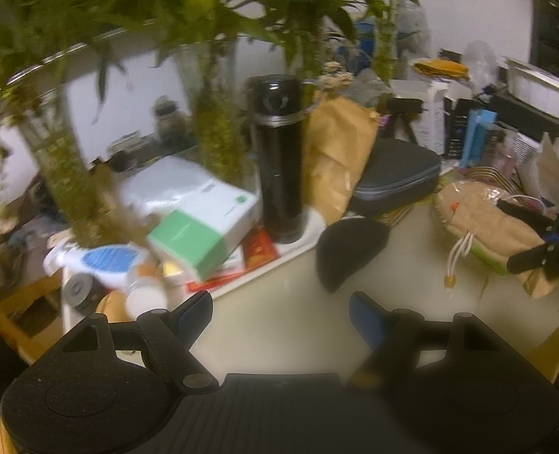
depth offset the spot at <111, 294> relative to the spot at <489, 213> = 124 millimetres
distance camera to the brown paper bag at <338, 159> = 434 millimetres
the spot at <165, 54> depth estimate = 377 millimetres
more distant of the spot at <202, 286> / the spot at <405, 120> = the spot at <405, 120>
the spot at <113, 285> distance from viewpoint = 356 millimetres
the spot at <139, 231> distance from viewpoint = 385 millimetres
